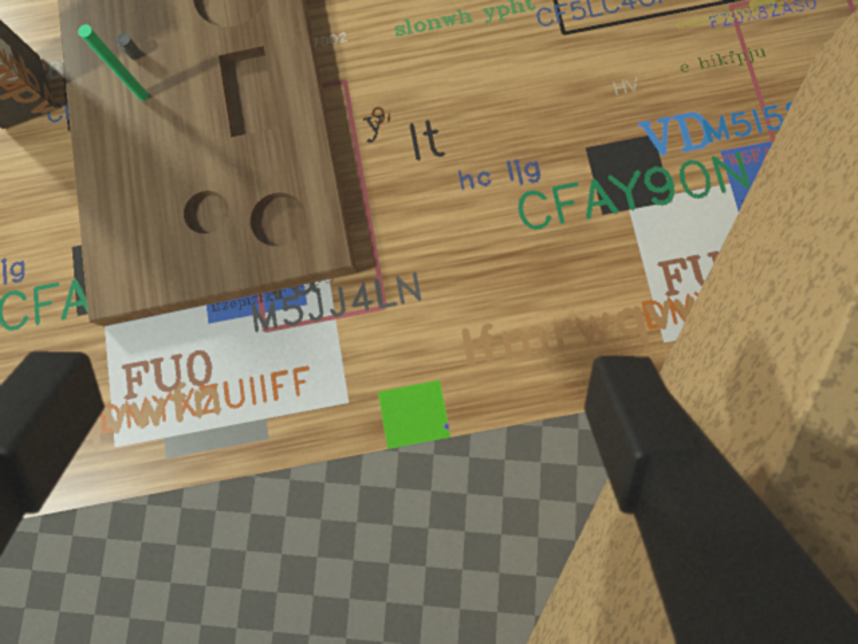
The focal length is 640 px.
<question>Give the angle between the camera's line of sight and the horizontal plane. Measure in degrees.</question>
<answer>roughly 79°</answer>
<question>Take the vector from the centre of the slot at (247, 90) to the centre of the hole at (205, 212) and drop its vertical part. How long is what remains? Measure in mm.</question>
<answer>roughly 48 millimetres</answer>
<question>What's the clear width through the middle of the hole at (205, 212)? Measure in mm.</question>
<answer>roughly 16 millimetres</answer>
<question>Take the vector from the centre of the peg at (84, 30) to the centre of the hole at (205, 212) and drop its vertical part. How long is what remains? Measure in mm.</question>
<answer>roughly 53 millimetres</answer>
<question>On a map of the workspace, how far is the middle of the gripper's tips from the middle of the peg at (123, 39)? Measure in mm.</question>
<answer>roughly 169 millimetres</answer>
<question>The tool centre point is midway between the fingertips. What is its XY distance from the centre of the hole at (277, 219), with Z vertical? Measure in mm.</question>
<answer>roughly 81 millimetres</answer>
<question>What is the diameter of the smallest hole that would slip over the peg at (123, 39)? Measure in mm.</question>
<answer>roughly 5 millimetres</answer>
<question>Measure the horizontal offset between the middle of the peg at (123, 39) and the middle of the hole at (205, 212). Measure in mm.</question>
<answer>roughly 71 millimetres</answer>
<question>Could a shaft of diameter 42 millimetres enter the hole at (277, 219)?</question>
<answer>no</answer>
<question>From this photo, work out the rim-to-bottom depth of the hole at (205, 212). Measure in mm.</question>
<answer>roughly 5 millimetres</answer>
